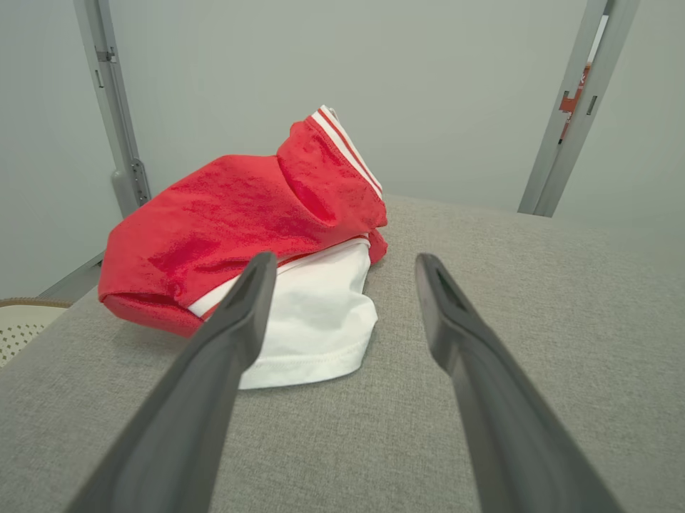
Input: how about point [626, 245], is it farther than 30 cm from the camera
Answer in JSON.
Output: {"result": true}
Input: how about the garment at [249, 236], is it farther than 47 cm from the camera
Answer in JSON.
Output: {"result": false}
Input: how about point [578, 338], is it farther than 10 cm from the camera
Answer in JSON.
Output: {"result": true}
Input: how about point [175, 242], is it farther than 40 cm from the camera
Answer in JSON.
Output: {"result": false}
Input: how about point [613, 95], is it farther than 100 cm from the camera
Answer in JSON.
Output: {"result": false}
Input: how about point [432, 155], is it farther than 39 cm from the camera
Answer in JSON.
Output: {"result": true}
